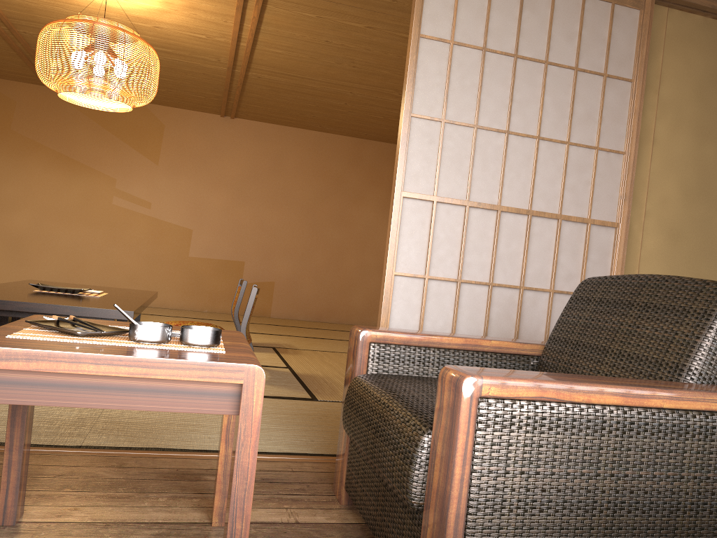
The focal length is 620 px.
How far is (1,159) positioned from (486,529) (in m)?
7.78

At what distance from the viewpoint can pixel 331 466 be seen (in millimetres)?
2193

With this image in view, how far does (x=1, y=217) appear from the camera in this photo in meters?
7.29

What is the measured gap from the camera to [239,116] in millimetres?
7825

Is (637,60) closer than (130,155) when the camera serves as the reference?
Yes

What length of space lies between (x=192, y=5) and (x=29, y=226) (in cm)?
415

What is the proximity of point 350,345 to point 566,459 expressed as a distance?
2.85 feet

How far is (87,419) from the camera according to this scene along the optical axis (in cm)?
244

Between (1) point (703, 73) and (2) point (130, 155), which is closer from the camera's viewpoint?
(1) point (703, 73)

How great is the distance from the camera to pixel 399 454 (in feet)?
4.27

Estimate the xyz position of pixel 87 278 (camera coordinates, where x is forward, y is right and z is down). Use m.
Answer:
(7.54, -3.30, -0.04)

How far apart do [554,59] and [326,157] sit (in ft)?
15.4

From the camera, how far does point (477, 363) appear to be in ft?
6.33

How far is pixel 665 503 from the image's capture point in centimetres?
123

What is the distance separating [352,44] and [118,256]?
425 centimetres

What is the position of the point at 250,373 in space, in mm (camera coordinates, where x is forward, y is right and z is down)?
(1142, -199, 170)

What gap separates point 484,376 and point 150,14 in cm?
465

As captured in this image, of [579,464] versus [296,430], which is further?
[296,430]

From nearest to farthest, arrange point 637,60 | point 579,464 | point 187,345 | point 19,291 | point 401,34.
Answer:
1. point 579,464
2. point 187,345
3. point 637,60
4. point 19,291
5. point 401,34

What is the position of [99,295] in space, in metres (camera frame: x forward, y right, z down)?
(4.11, -1.72, 0.10)

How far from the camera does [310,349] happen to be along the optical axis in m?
5.35

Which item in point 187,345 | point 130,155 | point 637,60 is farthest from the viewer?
point 130,155

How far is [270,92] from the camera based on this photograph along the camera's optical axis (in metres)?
6.56
